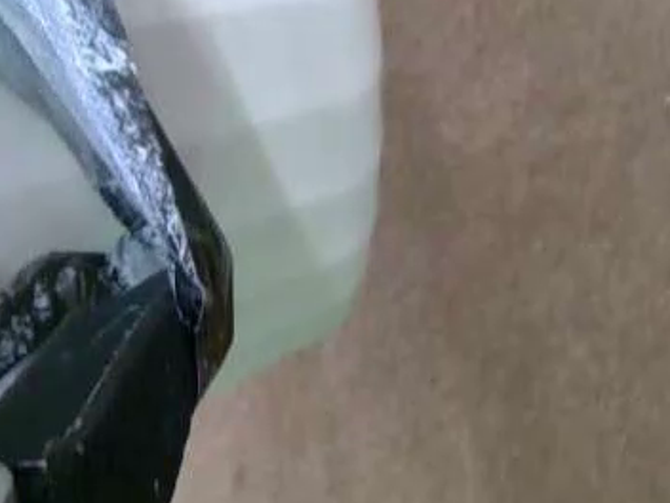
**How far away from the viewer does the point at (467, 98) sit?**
The point at (467, 98) sits about 44.2 cm away.

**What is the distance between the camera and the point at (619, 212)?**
Somewhere near 34.2 cm.

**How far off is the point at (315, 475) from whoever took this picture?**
I'd estimate 48.8 cm.

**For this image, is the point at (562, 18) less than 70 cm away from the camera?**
Yep

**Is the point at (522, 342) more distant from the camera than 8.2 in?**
Yep

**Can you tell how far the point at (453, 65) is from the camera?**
The point at (453, 65) sits about 45.7 cm away.

